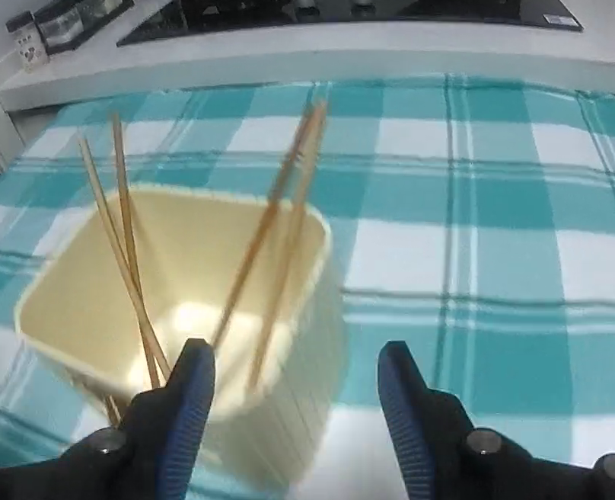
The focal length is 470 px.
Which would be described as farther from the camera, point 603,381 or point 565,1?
point 565,1

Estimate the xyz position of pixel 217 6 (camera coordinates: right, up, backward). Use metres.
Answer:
(-0.158, 0.429, -0.738)

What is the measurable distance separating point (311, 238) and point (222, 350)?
0.437 feet

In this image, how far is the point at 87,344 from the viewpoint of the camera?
0.29 metres

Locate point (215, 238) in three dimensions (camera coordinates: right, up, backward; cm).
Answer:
(-5.8, 0.7, -29.5)

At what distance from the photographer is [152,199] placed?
28.9 centimetres

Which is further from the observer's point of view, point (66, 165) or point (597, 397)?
point (66, 165)

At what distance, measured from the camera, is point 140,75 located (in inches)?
25.10

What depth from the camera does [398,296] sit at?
356 mm

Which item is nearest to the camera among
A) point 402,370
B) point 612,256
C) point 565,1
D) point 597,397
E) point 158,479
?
point 158,479

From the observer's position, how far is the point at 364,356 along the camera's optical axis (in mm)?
325

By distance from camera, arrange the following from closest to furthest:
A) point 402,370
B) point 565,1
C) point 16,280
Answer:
point 402,370, point 16,280, point 565,1

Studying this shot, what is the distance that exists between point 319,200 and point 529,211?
19.9cm

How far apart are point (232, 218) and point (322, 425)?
5.57 inches

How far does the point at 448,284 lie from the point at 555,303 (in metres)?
0.09

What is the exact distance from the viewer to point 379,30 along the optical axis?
585 millimetres

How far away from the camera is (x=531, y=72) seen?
51.3 cm

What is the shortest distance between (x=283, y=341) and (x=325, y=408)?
0.10 meters

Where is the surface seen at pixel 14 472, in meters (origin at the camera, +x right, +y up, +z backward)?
(-0.056, -0.044, -0.070)

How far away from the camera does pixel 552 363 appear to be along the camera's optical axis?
29.3 cm

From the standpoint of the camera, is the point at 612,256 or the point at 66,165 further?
the point at 66,165

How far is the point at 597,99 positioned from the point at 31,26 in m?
0.93

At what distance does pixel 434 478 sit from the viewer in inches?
2.91
